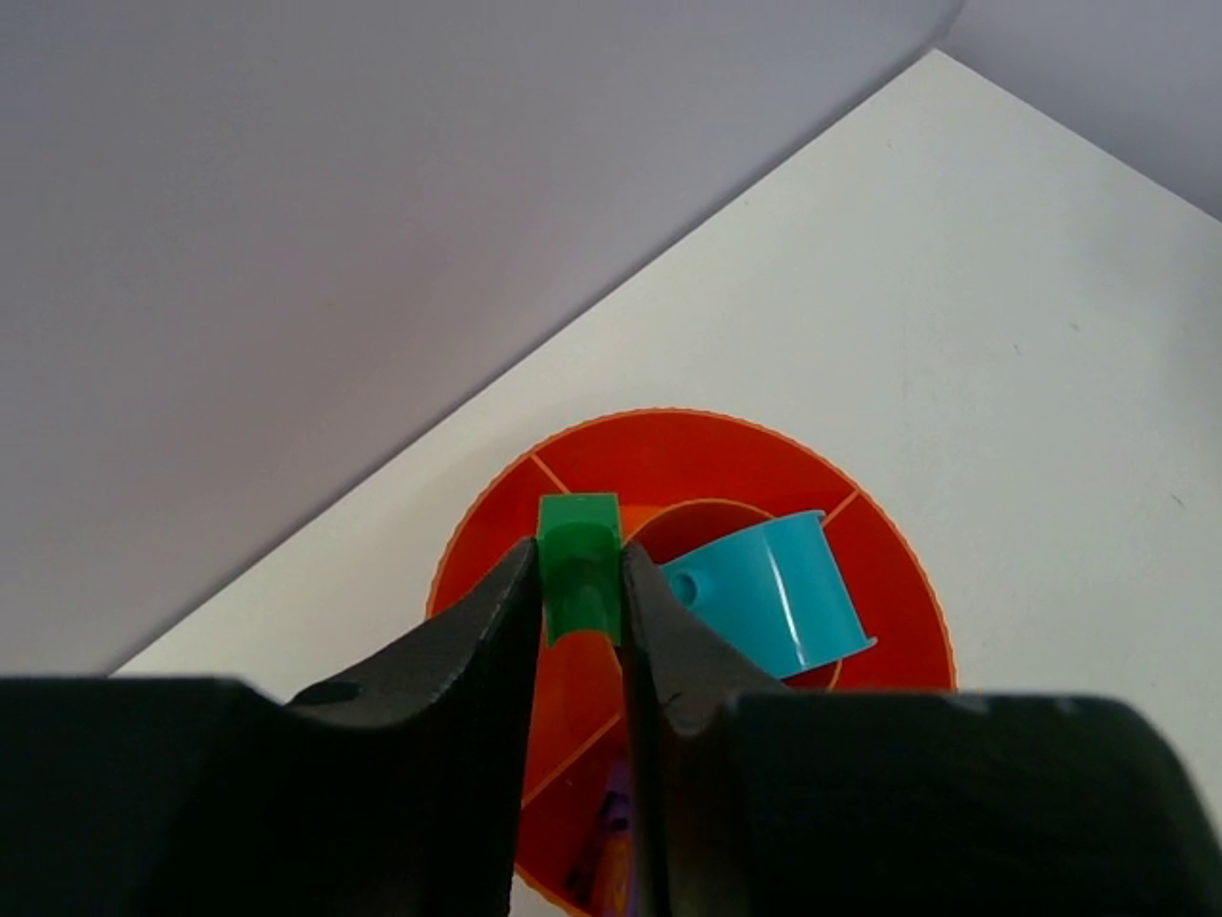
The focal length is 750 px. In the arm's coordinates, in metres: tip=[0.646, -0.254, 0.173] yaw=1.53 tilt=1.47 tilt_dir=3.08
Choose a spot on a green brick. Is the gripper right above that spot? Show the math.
Green brick: pixel (577, 522)
Where the gripper would land: (578, 552)
Error right in the picture ≈ -0.002 m
Error up in the picture ≈ 0.001 m
Picture right, in the arm's axes = (cos(yaw), sin(yaw)) = (cos(1.53), sin(1.53)) = (0.041, 0.999)
Picture up, in the arm's axes = (-sin(yaw), cos(yaw)) = (-0.999, 0.041)
Move = error right × picture right + error up × picture up = -0.002 × (0.041, 0.999) + 0.001 × (-0.999, 0.041) = (-0.001, -0.002) m
New position = tip + move = (0.646, -0.254) + (-0.001, -0.002) = (0.645, -0.256) m
Distance to move = √((-0.001)² + (-0.002)²) = 0.002 m
Lined up (within 0.02 m)? 0.002 < 0.02, so yes
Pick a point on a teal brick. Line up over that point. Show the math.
Teal brick: pixel (774, 595)
Where the gripper would land: (578, 552)
Error right in the picture ≈ 0.042 m
Error up in the picture ≈ -0.003 m
Picture right, in the arm's axes = (cos(yaw), sin(yaw)) = (cos(1.53), sin(1.53)) = (0.041, 0.999)
Picture up, in the arm's axes = (-sin(yaw), cos(yaw)) = (-0.999, 0.041)
Move = error right × picture right + error up × picture up = 0.042 × (0.041, 0.999) + (-0.003) × (-0.999, 0.041) = (0.005, 0.042) m
New position = tip + move = (0.646, -0.254) + (0.005, 0.042) = (0.651, -0.212) m
Distance to move = √(0.005² + 0.042²) = 0.042 m
Already lined up (within 0.02 m)? 0.042 ≥ 0.02, so no
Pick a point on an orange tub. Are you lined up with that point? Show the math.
Orange tub: pixel (898, 575)
Where the gripper would land: (578, 552)
Error right in the picture ≈ 0.108 m
Error up in the picture ≈ 0.032 m, ignoring height (the point only appears below the landing spot because of the viewpoint)
Picture right, in the arm's axes = (cos(yaw), sin(yaw)) = (cos(1.53), sin(1.53)) = (0.041, 0.999)
Picture up, in the arm's axes = (-sin(yaw), cos(yaw)) = (-0.999, 0.041)
Move = error right × picture right + error up × picture up = 0.108 × (0.041, 0.999) + 0.032 × (-0.999, 0.041) = (-0.028, 0.109) m
New position = tip + move = (0.646, -0.254) + (-0.028, 0.109) = (0.618, -0.145) m
Distance to move = √((-0.028)² + 0.109²) = 0.113 m
Lined up (within 0.02 m)? 0.113 ≥ 0.02, so no
